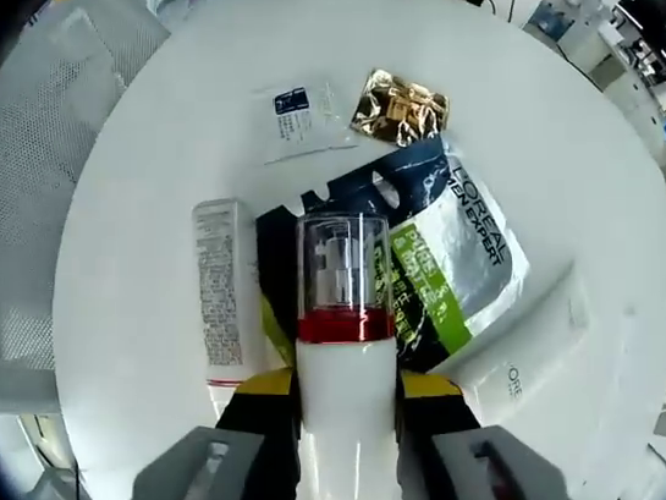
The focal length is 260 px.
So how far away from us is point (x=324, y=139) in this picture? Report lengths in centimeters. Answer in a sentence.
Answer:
The camera is separated from point (x=324, y=139) by 14.7 cm.
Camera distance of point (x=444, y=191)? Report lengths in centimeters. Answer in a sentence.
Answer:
From the lens, point (x=444, y=191) is about 14.0 cm away.
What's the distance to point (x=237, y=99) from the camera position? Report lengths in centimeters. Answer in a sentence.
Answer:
The camera sees point (x=237, y=99) at a depth of 15.2 cm.
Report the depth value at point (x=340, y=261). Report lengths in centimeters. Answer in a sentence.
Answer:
From the lens, point (x=340, y=261) is about 9.8 cm away.
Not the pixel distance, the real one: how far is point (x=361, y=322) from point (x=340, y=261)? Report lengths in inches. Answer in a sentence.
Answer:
Taking depth into account, point (x=361, y=322) and point (x=340, y=261) are 1.0 in apart.
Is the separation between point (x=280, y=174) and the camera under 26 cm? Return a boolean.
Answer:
True
